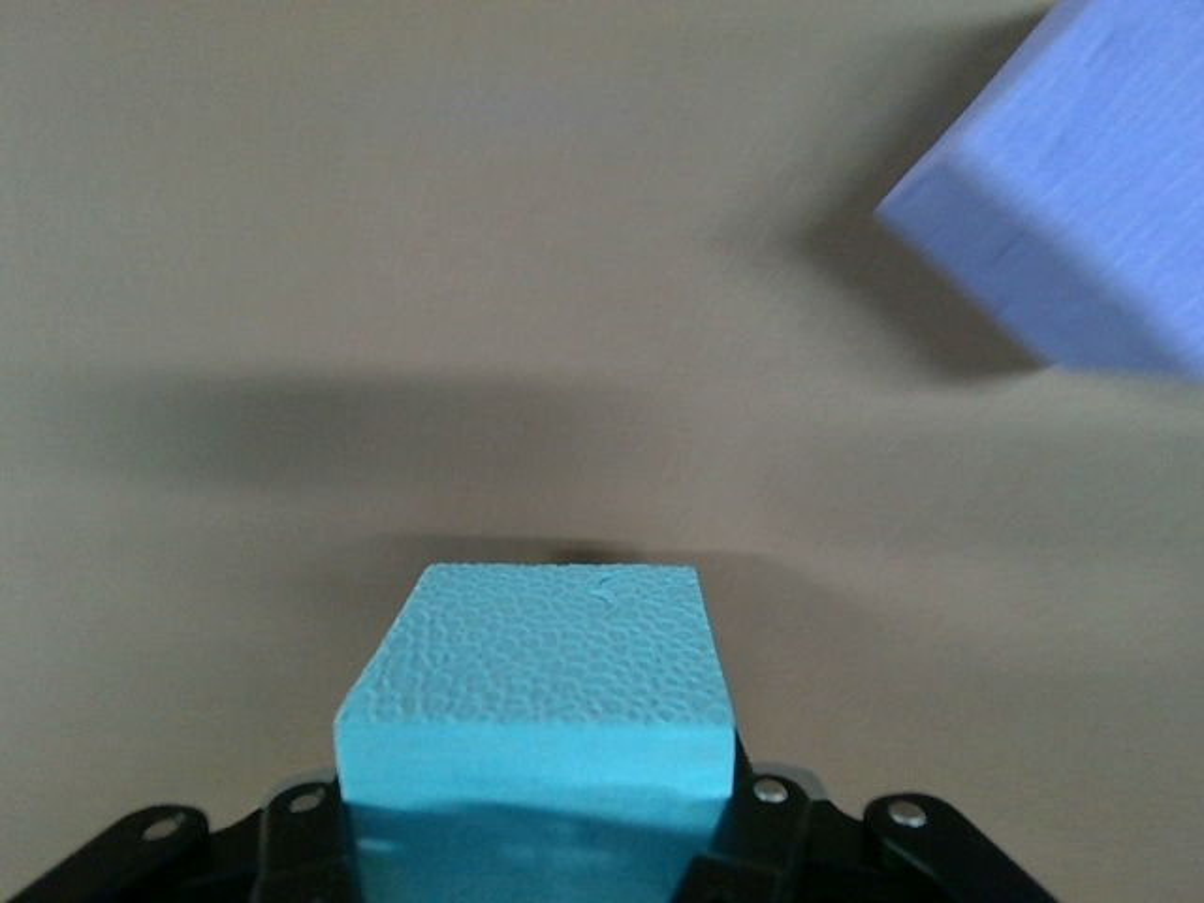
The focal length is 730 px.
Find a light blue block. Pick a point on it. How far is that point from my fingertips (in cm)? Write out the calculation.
Where the fingertips would meet: at (558, 719), depth ≈ 16.4 cm
Light blue block: at (537, 732), depth ≈ 10.5 cm
Ahead = object depth - fingertip depth = 10.5 - 16.4 = -5.9 cm
Right of the fingertips ≈ 0.1 cm
Down from the fingertips ≈ -2.0 cm
Distance = √(ahead² + right² + down²) = √((-5.9)² + 0.1² + (-2.0)²) = 6.2 cm
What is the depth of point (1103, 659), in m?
0.18
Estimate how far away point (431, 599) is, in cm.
13.8
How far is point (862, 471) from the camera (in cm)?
18.4
